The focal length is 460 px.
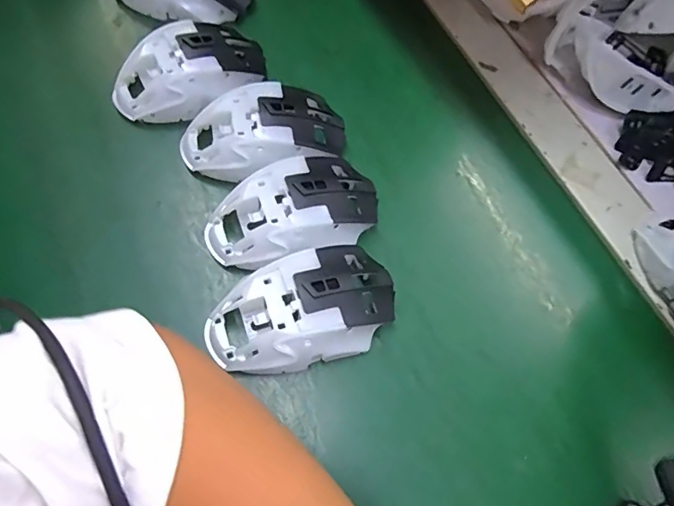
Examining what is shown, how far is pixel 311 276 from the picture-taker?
0.876 feet

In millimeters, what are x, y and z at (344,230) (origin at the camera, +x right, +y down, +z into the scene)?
(5, -15, 305)

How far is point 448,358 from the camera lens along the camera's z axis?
293mm

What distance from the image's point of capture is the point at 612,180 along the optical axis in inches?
14.37

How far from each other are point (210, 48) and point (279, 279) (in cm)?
18.3

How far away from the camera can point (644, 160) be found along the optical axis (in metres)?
0.37

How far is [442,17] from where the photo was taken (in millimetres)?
430

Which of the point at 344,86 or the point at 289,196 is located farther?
the point at 344,86

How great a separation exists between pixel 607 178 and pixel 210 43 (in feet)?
1.04

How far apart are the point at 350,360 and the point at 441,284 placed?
0.09 meters

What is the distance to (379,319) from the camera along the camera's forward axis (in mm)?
278

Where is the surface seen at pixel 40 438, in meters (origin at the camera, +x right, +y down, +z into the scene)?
(-0.096, 0.060, 0.148)

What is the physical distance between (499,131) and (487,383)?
204mm

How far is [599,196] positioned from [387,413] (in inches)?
9.24

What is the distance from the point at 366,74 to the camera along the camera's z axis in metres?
0.40

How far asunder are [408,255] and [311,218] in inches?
3.05

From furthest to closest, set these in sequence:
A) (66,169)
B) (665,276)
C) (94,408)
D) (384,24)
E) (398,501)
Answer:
(384,24) → (66,169) → (665,276) → (398,501) → (94,408)

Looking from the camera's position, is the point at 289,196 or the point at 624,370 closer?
the point at 289,196

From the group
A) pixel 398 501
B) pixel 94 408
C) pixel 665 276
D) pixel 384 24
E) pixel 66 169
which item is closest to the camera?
pixel 94 408

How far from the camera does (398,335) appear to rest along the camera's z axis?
11.60 inches

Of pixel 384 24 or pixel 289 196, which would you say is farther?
pixel 384 24

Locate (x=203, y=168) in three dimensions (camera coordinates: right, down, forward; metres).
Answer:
(-0.092, -0.058, 0.321)

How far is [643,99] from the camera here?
0.38m
